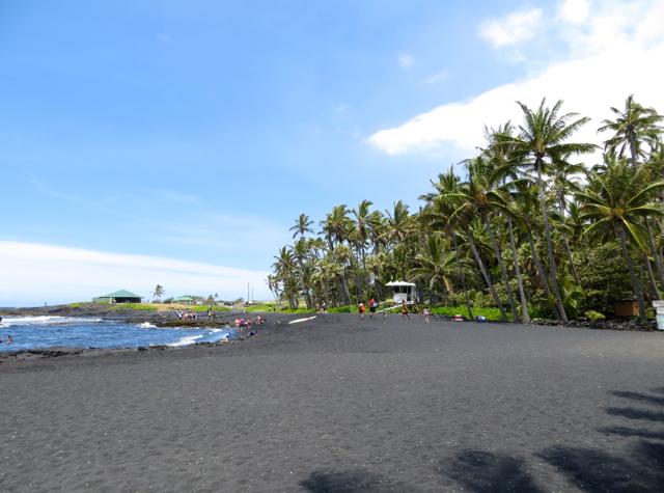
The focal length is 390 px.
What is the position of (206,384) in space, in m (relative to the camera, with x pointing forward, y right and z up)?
(10.59, -3.43, -3.79)

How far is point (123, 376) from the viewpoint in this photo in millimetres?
12234

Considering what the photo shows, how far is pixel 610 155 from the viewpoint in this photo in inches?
1350

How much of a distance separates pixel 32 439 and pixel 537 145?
96.8 ft

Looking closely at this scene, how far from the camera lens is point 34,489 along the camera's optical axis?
4766 mm

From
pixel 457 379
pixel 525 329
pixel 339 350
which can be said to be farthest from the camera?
pixel 525 329

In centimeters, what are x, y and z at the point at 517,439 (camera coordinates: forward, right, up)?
(595, 286, -298)

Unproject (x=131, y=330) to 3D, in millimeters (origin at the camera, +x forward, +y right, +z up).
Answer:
(44062, -22940, -9603)

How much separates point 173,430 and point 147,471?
1717 millimetres

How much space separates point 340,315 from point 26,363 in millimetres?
32036

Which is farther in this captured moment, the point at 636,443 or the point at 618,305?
the point at 618,305

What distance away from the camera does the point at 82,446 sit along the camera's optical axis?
6.16m

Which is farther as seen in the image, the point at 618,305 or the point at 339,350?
the point at 618,305

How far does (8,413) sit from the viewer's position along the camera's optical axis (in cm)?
814

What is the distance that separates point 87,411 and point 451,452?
7.40m

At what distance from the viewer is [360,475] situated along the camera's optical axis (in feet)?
16.0

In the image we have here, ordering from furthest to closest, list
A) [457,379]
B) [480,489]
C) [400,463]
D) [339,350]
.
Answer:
[339,350] → [457,379] → [400,463] → [480,489]

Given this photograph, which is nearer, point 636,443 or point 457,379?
point 636,443

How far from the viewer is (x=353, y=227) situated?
57.8 meters

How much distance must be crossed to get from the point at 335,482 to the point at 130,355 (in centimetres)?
1684

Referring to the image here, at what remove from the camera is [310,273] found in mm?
73938

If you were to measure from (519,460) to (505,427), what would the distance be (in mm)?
1408

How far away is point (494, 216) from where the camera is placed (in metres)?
37.6
